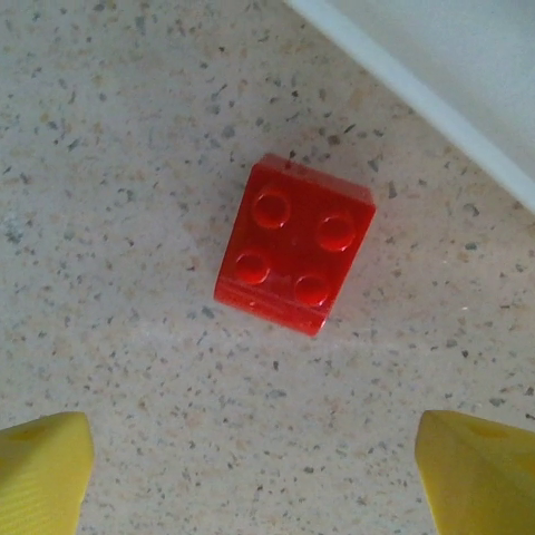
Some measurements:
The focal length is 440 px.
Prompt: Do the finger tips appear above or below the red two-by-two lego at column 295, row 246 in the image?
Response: In the image, the finger tips are below the red two-by-two lego at column 295, row 246.

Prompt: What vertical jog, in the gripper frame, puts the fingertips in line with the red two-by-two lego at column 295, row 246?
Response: It's 3.0 centimeters up in the gripper's frame.

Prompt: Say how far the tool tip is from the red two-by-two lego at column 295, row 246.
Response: It measures 4.4 centimeters.

